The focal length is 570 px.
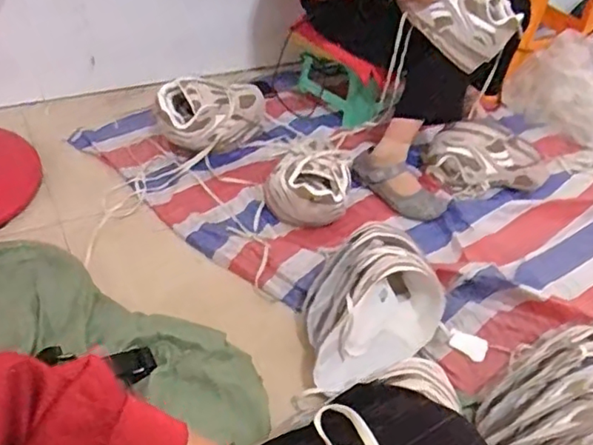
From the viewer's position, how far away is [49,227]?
1.242 m

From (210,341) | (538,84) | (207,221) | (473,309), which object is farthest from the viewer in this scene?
(538,84)

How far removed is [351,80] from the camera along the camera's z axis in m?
1.526

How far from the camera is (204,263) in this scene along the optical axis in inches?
44.84

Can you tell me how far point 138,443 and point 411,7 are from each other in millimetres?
1211

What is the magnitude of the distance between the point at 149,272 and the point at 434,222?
63.9 centimetres

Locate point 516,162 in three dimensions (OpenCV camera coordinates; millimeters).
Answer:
(505, -137, 1391)

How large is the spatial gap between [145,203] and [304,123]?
533 millimetres

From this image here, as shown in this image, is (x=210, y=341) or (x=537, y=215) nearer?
(x=210, y=341)

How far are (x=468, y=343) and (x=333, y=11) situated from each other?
0.849 meters

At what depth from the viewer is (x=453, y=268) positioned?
1.134 meters

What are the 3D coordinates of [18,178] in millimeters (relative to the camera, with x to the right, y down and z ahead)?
(-707, -114, 1408)

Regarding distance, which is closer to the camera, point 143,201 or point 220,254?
point 220,254

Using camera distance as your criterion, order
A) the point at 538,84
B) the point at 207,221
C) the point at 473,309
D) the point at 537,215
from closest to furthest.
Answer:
the point at 473,309 < the point at 207,221 < the point at 537,215 < the point at 538,84

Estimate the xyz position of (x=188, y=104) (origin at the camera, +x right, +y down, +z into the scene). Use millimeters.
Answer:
(-256, -279, 1349)

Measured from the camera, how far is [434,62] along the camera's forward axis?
1349mm

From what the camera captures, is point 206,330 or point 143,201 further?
point 143,201

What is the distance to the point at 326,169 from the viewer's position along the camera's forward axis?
121.8cm

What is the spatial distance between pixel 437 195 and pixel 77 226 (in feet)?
2.743

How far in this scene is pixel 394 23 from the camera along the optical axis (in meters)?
1.334

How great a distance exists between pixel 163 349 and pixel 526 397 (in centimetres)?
56.7

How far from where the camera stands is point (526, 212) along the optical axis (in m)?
1.405

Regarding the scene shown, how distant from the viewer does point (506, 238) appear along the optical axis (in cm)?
132.0
